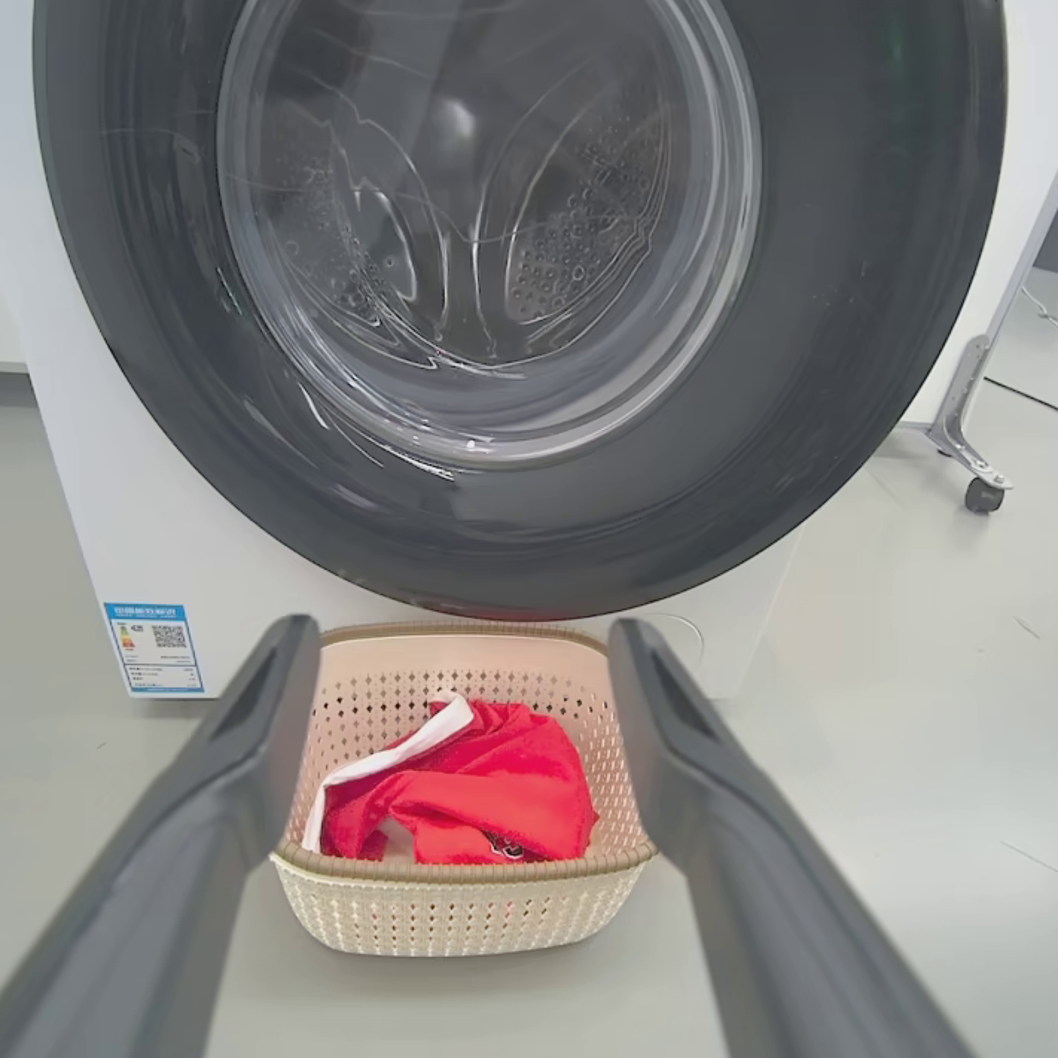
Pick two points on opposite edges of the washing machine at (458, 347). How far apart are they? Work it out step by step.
Real size ≈ 54.8 cm
Opposite edges: (24, 347), (941, 347)
Size in the image = 941 − 24 = 917 px
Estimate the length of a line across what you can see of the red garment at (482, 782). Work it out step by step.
Real size ≈ 18.2 cm
Opposite edges: (341, 782), (585, 782)
Size in the image = 585 − 341 = 244 px
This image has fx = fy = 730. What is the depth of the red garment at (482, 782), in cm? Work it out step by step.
Distance = focal length × real size ÷ size in the image = 730 × 18.2 ÷ 244 = 54.5 cm
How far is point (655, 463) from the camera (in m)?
0.477
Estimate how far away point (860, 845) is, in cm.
71.4
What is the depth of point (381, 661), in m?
0.612
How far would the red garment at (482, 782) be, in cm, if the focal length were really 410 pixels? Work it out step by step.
Distance = focal length × real size ÷ size in the image = 410 × 18.2 ÷ 244 = 30.6 cm
